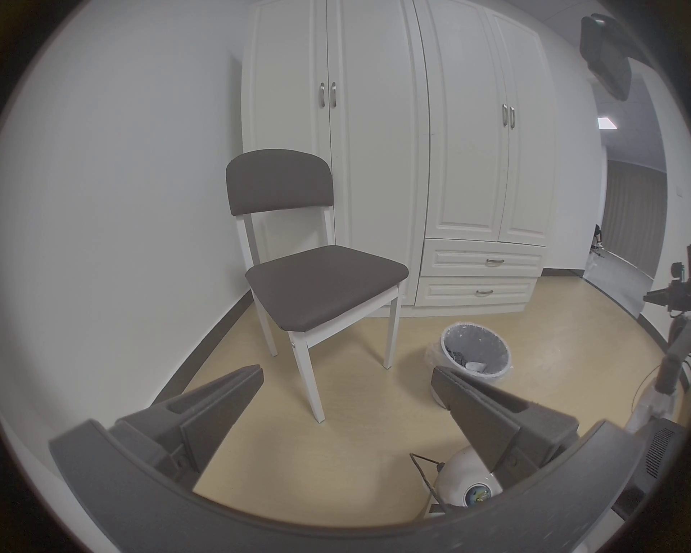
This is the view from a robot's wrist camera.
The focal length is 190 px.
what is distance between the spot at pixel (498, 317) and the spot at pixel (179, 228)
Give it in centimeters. About 168.9 cm.
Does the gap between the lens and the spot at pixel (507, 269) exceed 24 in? Yes.
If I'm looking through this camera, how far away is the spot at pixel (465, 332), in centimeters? About 56.0 cm.
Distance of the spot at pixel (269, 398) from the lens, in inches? About 22.8 in.
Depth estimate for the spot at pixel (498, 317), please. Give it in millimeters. About 907 mm.
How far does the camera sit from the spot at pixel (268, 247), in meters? About 0.862 m.
